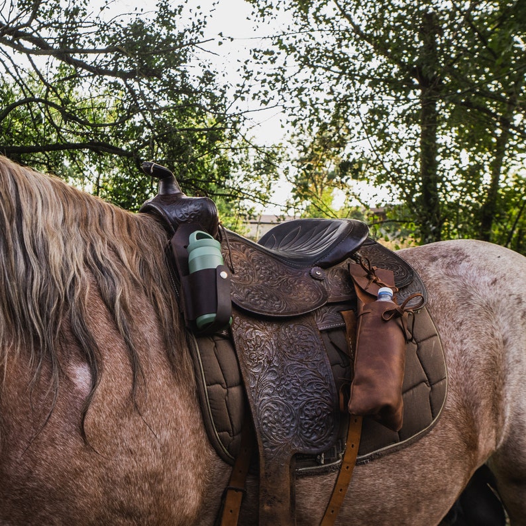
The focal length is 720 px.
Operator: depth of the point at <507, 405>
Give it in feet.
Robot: approximately 6.0ft
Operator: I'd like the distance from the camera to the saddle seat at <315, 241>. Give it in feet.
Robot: approximately 6.2ft
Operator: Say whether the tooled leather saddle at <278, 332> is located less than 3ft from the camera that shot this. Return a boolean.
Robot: false
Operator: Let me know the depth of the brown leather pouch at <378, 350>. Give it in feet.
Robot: approximately 5.1ft
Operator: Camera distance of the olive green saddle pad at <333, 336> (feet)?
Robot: approximately 5.4ft
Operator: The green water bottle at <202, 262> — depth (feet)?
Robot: approximately 4.8ft
